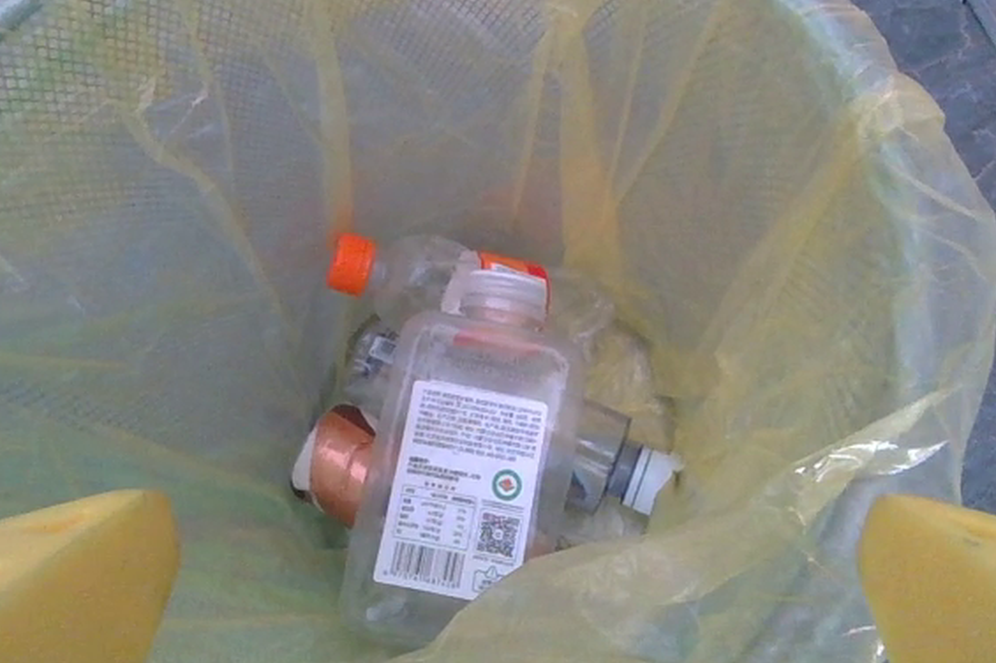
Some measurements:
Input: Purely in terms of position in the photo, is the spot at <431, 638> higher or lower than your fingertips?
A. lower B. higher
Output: A
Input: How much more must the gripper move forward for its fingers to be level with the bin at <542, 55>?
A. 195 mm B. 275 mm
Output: A
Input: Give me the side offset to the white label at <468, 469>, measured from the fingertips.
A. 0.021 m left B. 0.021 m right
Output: A
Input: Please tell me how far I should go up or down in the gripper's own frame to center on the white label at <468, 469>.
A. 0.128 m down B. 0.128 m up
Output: A
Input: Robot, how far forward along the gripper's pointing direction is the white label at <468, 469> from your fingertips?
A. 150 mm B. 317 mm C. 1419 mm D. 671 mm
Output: A
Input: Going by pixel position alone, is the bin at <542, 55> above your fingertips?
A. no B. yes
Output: B
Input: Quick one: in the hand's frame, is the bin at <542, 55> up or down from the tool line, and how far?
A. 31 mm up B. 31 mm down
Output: A
